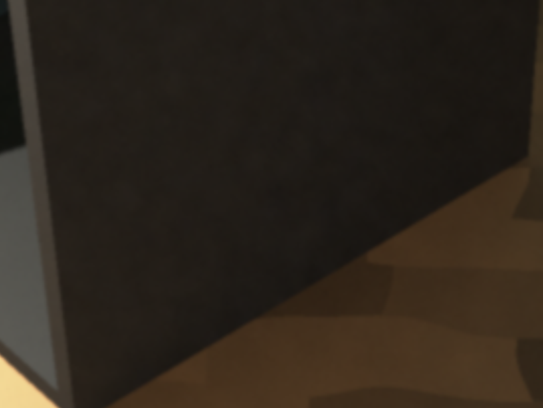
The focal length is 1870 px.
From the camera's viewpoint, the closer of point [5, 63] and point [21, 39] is point [21, 39].
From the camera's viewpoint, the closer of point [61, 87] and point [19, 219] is point [61, 87].
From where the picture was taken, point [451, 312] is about 883 mm away.
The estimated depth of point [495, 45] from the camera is 909 mm.
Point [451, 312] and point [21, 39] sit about 275 mm from each other.
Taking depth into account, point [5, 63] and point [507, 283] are 316 mm apart.
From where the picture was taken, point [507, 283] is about 898 mm away.
